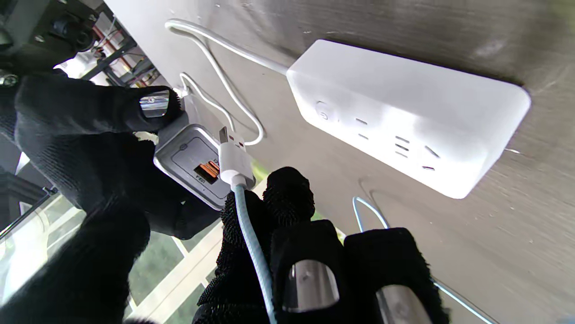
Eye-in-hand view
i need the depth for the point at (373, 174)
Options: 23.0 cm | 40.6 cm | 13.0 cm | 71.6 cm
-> 23.0 cm
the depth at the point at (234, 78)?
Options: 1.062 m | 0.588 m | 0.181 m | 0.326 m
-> 0.326 m
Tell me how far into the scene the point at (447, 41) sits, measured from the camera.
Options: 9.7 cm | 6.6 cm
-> 9.7 cm
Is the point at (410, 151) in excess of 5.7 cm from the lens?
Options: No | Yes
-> Yes
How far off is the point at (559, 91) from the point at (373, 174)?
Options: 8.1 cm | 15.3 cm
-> 15.3 cm
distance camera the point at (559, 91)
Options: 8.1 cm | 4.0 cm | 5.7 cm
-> 8.1 cm
